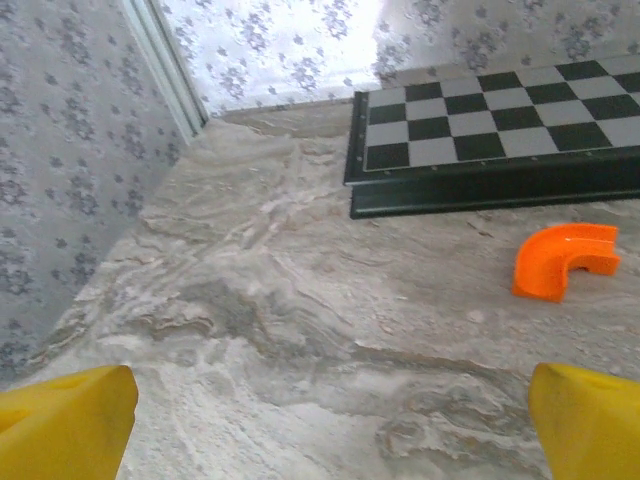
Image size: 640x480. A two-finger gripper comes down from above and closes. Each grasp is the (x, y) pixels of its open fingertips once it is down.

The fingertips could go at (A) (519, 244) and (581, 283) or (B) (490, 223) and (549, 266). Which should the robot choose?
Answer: A

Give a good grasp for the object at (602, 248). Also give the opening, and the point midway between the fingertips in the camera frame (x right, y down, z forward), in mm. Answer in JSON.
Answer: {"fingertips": [[526, 236], [588, 285]], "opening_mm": 57, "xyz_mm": [169, 14, 287]}

